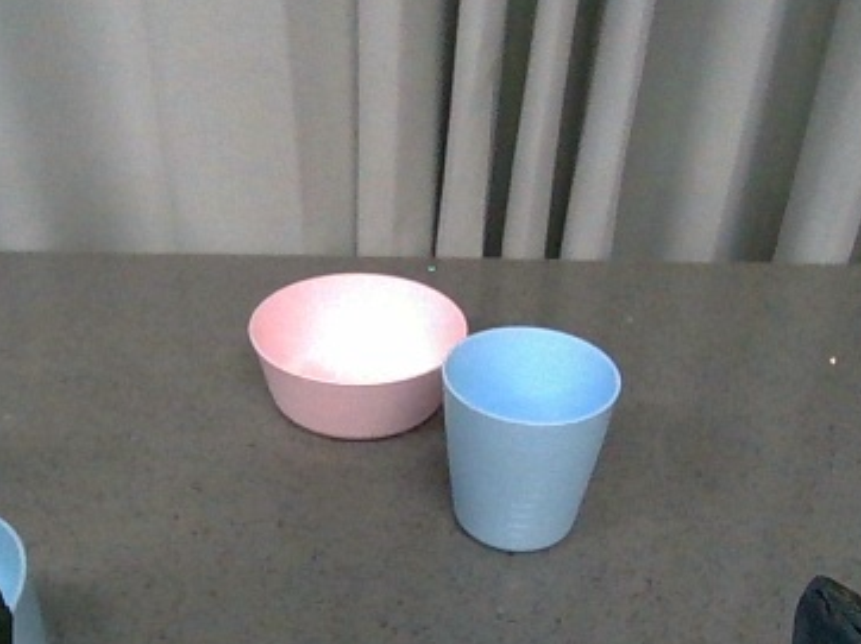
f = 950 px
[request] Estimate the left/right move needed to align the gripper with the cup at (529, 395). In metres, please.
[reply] 0.090 metres to the right
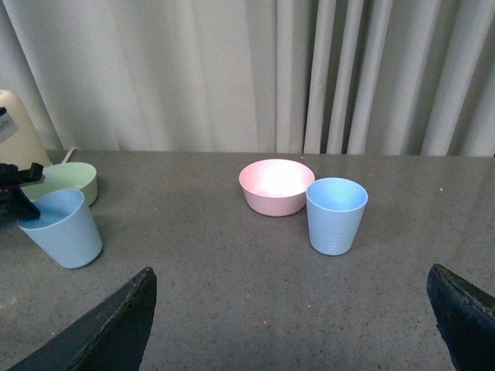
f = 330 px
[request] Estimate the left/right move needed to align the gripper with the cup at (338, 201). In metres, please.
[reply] 0.093 metres to the right
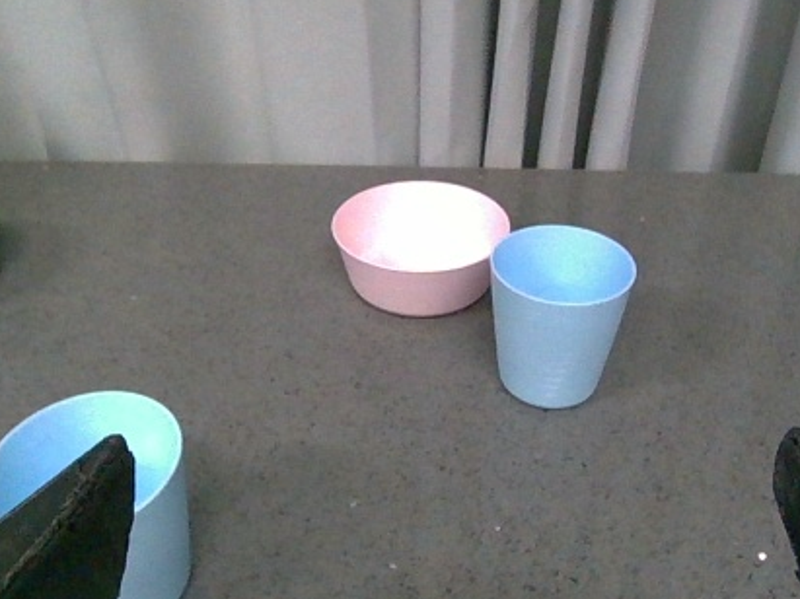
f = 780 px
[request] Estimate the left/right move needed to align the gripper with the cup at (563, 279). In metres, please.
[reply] 0.094 metres to the right
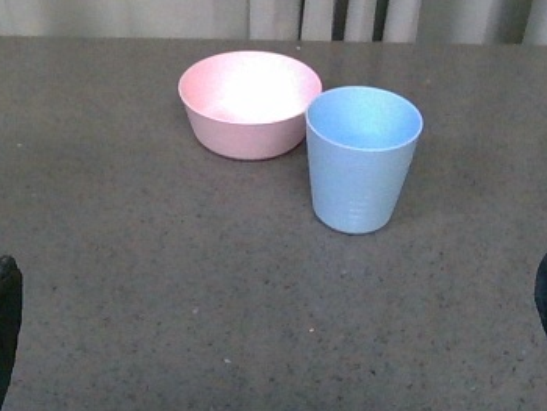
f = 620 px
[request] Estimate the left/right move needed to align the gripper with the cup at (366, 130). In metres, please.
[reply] 0.093 metres to the right
